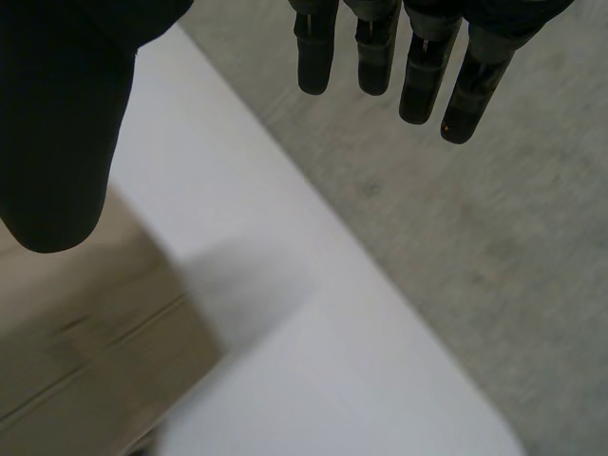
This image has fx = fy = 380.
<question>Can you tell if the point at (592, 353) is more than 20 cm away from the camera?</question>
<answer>yes</answer>
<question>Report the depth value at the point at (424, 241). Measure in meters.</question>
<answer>0.557 m</answer>
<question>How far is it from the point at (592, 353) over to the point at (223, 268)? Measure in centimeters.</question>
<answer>49.1 cm</answer>
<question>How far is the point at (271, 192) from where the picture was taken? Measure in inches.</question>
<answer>20.8 in</answer>
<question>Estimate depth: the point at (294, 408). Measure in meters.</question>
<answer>0.373 m</answer>
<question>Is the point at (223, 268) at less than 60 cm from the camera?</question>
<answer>yes</answer>
